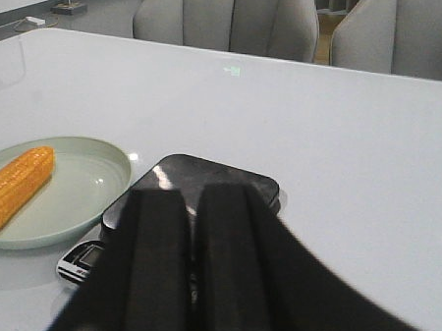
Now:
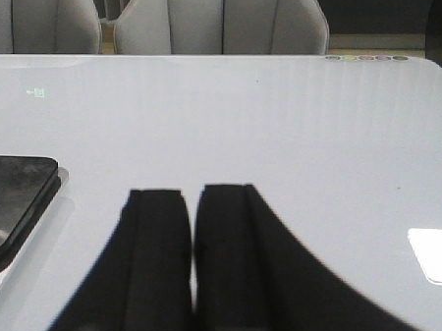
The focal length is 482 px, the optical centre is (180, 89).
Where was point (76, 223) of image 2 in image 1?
hidden
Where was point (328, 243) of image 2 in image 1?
out of view
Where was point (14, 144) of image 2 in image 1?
[234, 150]
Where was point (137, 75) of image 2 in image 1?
[356, 93]
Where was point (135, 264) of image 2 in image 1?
on the gripper
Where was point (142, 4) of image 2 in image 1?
[368, 11]
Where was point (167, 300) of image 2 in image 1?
on the gripper
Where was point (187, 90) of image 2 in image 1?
[413, 121]
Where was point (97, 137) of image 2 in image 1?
[313, 158]
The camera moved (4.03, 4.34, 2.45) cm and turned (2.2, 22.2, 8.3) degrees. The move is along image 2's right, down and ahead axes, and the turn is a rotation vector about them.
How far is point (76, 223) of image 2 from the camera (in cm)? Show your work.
Match in image 1: hidden, so can't triangulate
Depth ≈ 43.5 cm
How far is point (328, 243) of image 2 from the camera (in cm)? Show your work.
Match in image 1: out of view, so can't triangulate
Depth ≈ 40.6 cm
